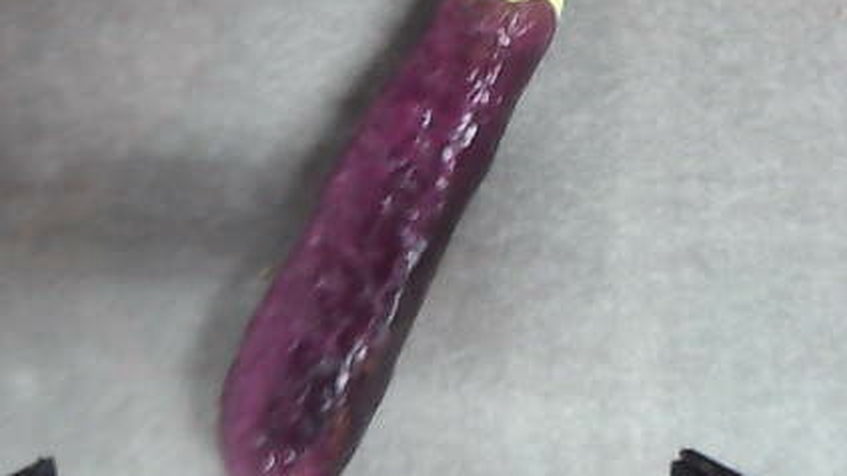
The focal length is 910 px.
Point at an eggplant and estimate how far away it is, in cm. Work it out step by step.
Position in the image: (305, 385)
Opposite edges: (340, 157), (460, 213)
Size in pixels = sqrt((460 - 340)^2 + (213 - 157)^2) = 132 px
Physical size ≈ 3.4 cm
Distance from the camera = focal length * physical size / size in pixels = 910 * 3.4 / 132 = 23.4 cm
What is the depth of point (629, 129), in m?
0.239
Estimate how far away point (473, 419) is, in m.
0.262
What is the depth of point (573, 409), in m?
0.255
